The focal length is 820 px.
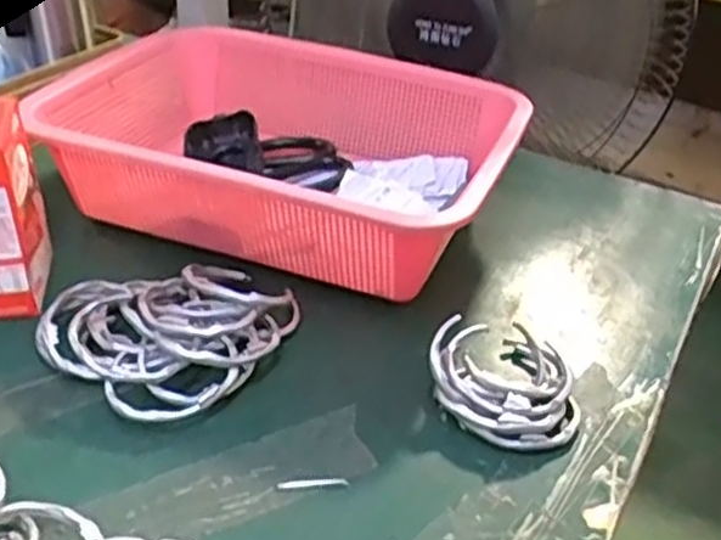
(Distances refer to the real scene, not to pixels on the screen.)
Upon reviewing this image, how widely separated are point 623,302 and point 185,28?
387 mm

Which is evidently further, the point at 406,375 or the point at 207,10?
the point at 207,10

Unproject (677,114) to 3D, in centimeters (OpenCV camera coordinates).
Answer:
(71.3, -34.8, 180.7)

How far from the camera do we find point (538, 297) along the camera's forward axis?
0.516m

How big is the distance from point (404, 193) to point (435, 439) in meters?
0.199

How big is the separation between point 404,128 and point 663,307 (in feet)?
0.782

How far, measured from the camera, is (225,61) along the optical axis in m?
0.661

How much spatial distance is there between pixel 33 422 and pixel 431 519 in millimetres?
202

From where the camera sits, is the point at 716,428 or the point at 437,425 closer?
the point at 437,425

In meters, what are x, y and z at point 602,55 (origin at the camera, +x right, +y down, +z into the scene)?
(0.207, -0.184, 0.693)

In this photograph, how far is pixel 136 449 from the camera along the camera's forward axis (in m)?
0.406

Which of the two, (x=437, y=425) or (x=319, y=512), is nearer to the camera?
(x=319, y=512)

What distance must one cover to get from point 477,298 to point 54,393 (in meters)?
0.255

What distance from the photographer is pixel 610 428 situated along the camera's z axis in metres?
0.429

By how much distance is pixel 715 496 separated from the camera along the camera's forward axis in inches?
51.71

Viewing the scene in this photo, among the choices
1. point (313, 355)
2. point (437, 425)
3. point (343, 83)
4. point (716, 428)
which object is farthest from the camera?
point (716, 428)

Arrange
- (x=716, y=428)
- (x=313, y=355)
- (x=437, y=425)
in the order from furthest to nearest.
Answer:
(x=716, y=428)
(x=313, y=355)
(x=437, y=425)

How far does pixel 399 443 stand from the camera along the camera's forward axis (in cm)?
41.7

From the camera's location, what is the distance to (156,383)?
1.399ft

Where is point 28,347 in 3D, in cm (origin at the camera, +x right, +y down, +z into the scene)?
(-18.1, 4.2, 46.3)

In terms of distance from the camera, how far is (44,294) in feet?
1.664

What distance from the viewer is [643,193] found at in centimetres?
63.5

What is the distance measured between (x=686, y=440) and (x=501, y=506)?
1.129 m
